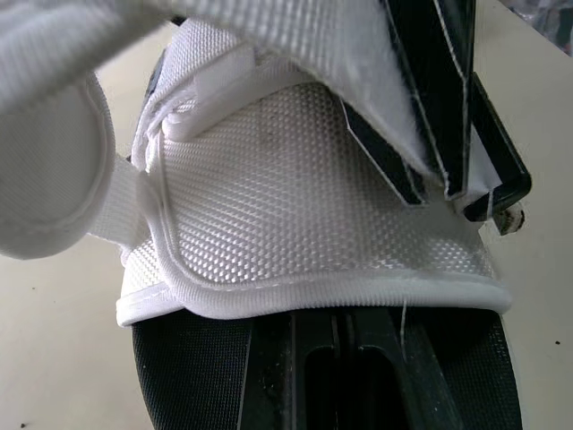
### Next: the surface at (163, 202) or the surface at (256, 274), which is closer to the camera?
The surface at (256, 274)

### Depth reading at the surface at (187, 256)?
Roughly 74 millimeters

### Tell me how far into the scene the surface at (505, 303) sits, measured from the camera.
Roughly 78 millimeters

